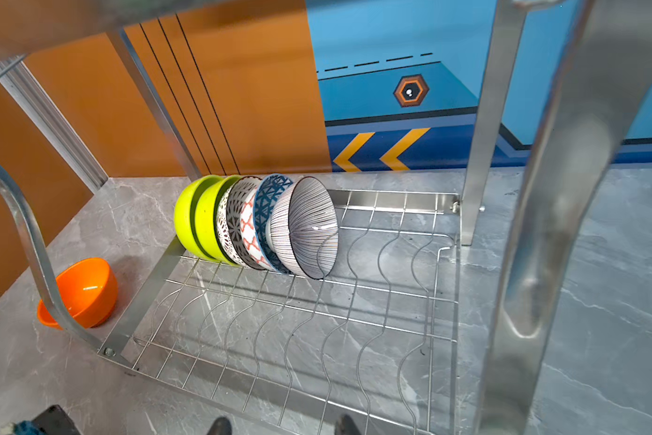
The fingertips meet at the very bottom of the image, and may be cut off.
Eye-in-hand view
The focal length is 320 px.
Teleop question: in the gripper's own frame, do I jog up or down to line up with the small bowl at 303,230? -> down
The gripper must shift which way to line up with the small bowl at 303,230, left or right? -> right
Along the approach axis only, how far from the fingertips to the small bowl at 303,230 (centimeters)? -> 32.8
